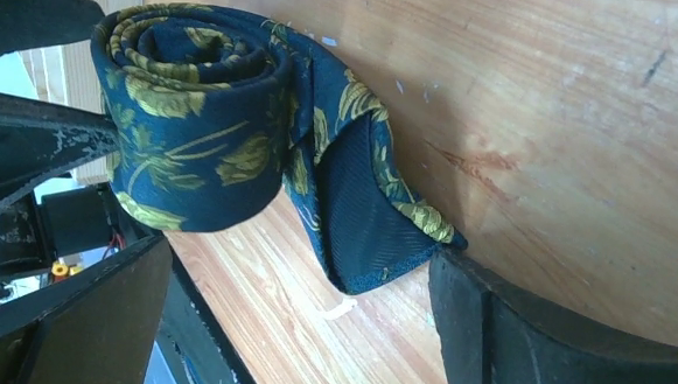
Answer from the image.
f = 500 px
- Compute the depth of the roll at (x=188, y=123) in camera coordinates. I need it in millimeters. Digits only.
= 142
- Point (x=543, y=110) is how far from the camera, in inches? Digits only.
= 4.6
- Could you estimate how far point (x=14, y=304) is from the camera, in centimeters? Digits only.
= 9.4
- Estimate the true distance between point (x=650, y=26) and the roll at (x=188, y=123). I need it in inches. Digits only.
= 4.4
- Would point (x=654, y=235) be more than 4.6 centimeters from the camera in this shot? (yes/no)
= yes
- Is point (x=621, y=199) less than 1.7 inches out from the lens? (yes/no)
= no
